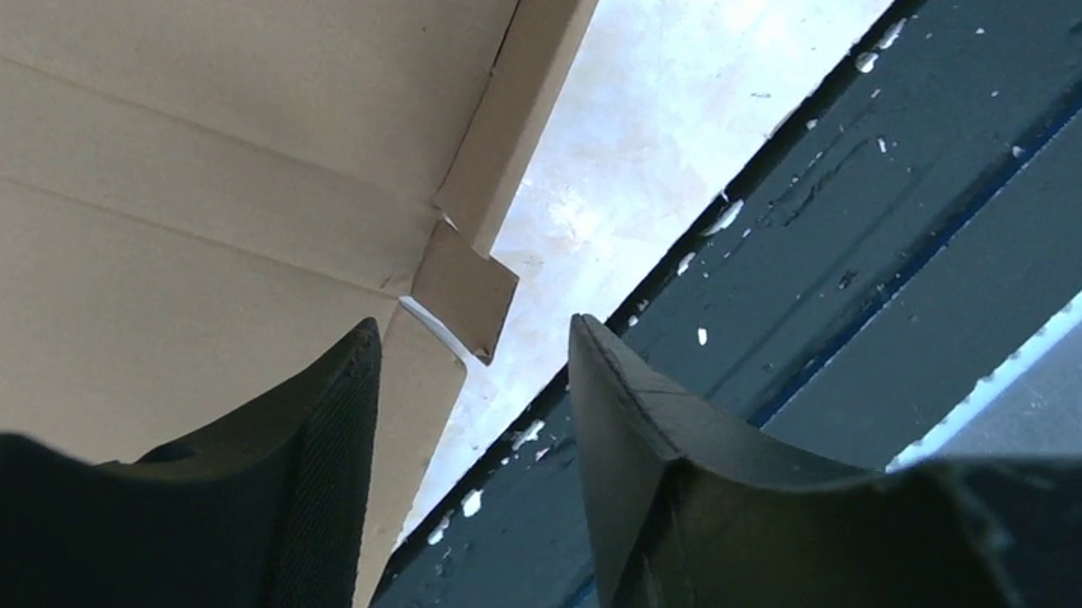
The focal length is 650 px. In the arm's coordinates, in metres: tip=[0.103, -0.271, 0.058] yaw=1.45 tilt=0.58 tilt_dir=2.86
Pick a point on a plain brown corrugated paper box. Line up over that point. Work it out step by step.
Plain brown corrugated paper box: at (159, 73)
Going straight down, the gripper lands at: (470, 300)
Error right in the image ~ -0.077 m
Error up in the image ~ 0.056 m
Image right, in the arm's axes = (cos(yaw), sin(yaw)) = (cos(1.45), sin(1.45)) = (0.121, 0.993)
Image up, in the arm's axes = (-sin(yaw), cos(yaw)) = (-0.993, 0.121)
Move = error right * image right + error up * image up = -0.077 * (0.121, 0.993) + 0.056 * (-0.993, 0.121) = (-0.065, -0.070) m
New position = tip + move = (0.103, -0.271) + (-0.065, -0.070) = (0.038, -0.341) m
Distance to move = sqrt((-0.065)**2 + (-0.070)**2) = 0.096 m
Lined up before the move (within 0.02 m)? 0.096 >= 0.02, so no
